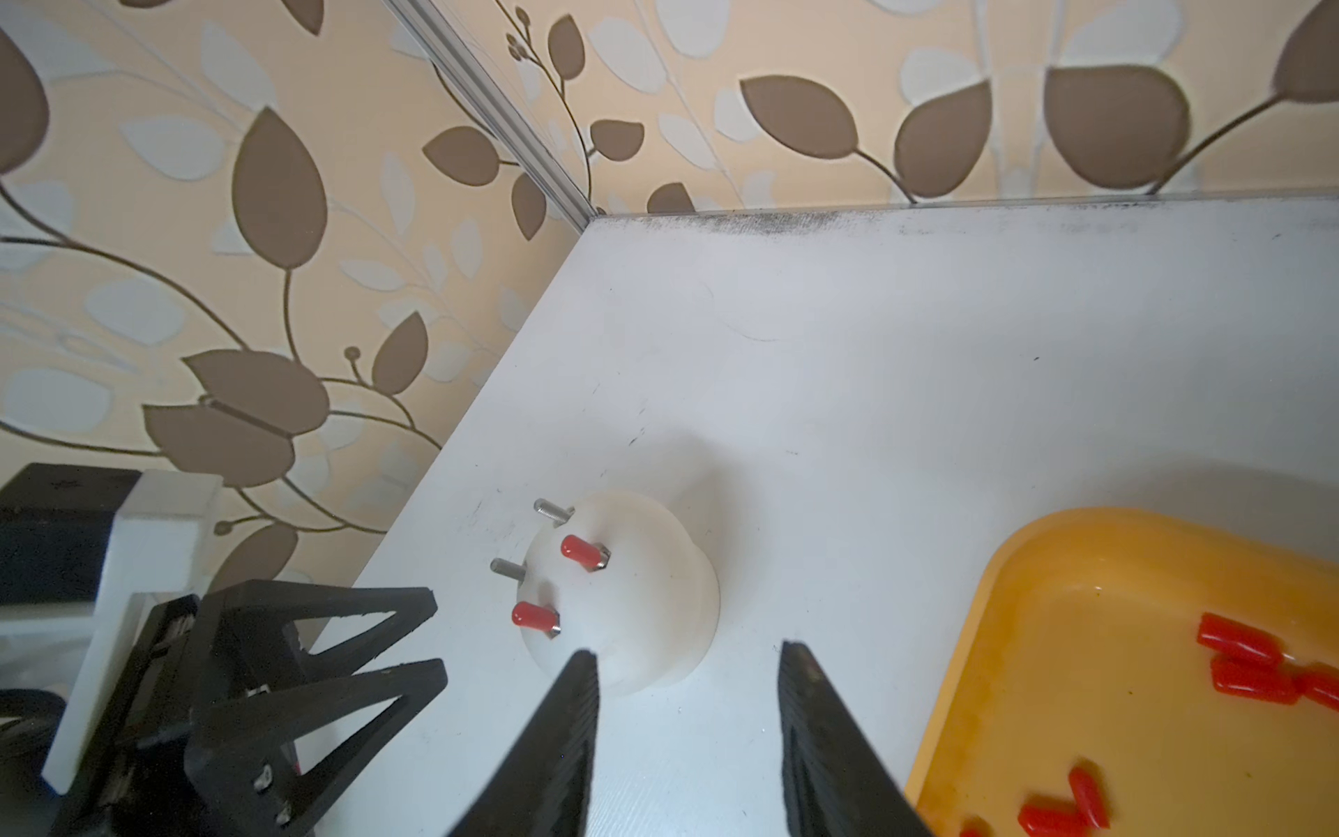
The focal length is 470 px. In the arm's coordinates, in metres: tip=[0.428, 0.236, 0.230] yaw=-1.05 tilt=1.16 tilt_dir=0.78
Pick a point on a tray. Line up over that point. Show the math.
Tray: at (1076, 678)
Going straight down, the gripper lands at: (890, 739)
Error right in the image ≈ 0.090 m
Error up in the image ≈ 0.021 m
Image right, in the arm's axes = (cos(yaw), sin(yaw)) = (cos(-1.05), sin(-1.05)) = (0.498, -0.867)
Image up, in the arm's axes = (-sin(yaw), cos(yaw)) = (0.867, 0.498)
Move = error right * image right + error up * image up = 0.090 * (0.498, -0.867) + 0.021 * (0.867, 0.498) = (0.063, -0.068) m
Target = tip + move = (0.428, 0.236) + (0.063, -0.068) = (0.491, 0.168) m
Length of the move = sqrt(0.063^2 + (-0.068)^2) = 0.093 m
Lined up before the move (within 0.02 m)? 0.093 >= 0.02, so no
